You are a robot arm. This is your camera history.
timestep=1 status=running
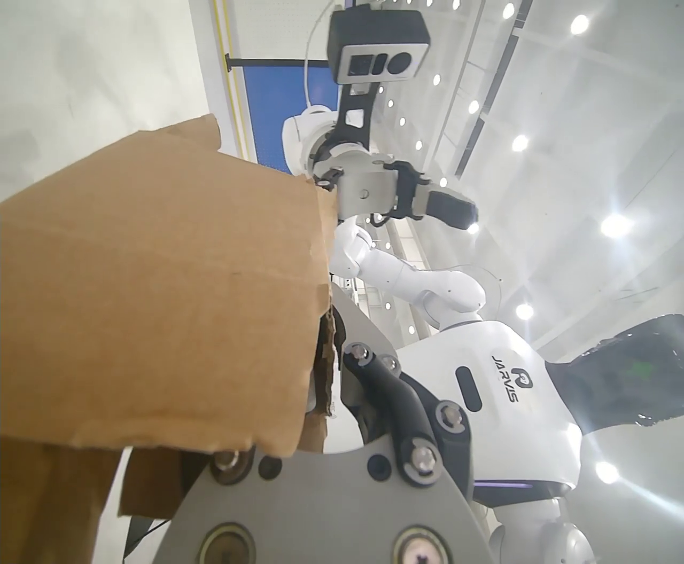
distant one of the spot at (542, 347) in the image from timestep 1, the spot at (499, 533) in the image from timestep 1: The spot at (542, 347) in the image from timestep 1
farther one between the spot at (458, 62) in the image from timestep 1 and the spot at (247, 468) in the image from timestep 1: The spot at (458, 62) in the image from timestep 1
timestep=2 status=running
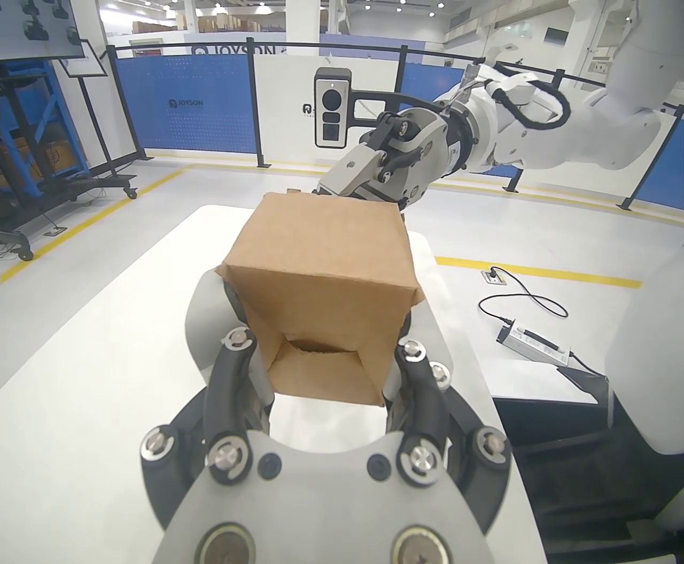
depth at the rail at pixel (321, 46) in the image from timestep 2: 2.4m
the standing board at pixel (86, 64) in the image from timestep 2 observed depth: 1.8m
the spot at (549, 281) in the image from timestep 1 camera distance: 3.8m
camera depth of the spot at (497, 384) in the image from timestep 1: 0.4m
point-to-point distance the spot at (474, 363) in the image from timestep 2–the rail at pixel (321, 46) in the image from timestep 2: 3.2m
